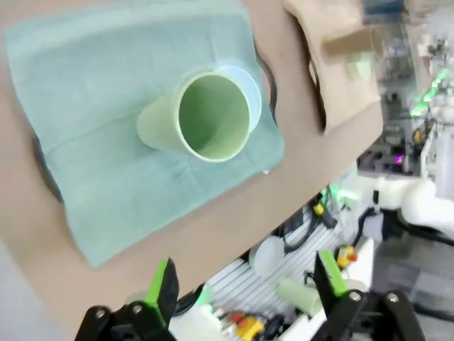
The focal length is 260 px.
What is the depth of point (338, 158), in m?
0.692
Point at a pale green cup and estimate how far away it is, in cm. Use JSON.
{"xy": [201, 121], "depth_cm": 32.1}
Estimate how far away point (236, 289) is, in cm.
71.1
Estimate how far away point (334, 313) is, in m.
0.080
